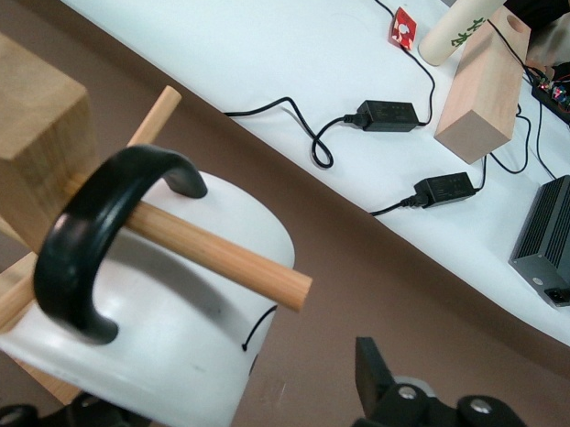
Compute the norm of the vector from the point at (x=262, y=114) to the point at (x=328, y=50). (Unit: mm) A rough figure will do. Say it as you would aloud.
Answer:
two hundred twelve millimetres
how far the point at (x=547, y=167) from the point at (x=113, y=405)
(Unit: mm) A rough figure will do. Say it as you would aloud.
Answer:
nine hundred fifty-nine millimetres
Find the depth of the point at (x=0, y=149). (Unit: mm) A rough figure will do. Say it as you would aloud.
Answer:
seventy-four millimetres
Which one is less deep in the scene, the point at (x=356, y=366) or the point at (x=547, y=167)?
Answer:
the point at (x=356, y=366)
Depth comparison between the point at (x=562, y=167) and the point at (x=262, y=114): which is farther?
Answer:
the point at (x=562, y=167)
